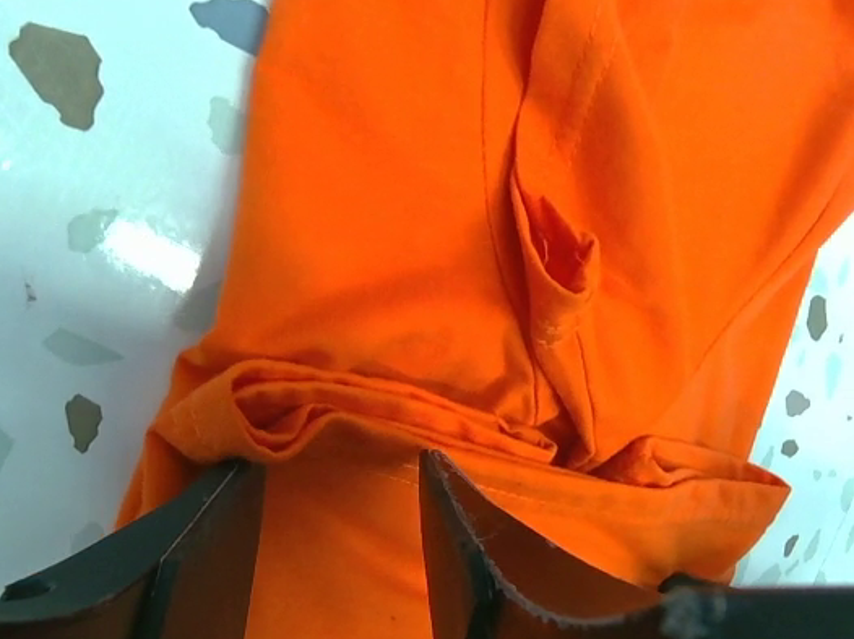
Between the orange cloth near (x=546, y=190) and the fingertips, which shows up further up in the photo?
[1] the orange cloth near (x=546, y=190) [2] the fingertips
1
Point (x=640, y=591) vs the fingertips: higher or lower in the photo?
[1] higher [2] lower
2
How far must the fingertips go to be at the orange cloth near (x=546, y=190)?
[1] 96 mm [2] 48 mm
1
